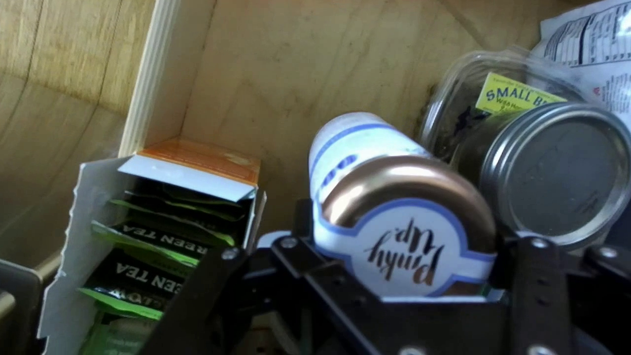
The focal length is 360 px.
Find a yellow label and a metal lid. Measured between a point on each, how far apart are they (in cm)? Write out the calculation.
Yellow label: pixel (507, 95), depth ≈ 25.2 cm
Metal lid: pixel (391, 178), depth ≈ 12.4 cm
Offset across the image ≈ 12.1 cm
Depth offset = 25.2 - 12.4 = 12.8 cm
Distance = √(offset across the image² + depth offset²) = √(12.1² + 12.8²) = 17.6 cm
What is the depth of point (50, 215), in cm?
77.2
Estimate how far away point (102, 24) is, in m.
0.74
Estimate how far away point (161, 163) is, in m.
0.19
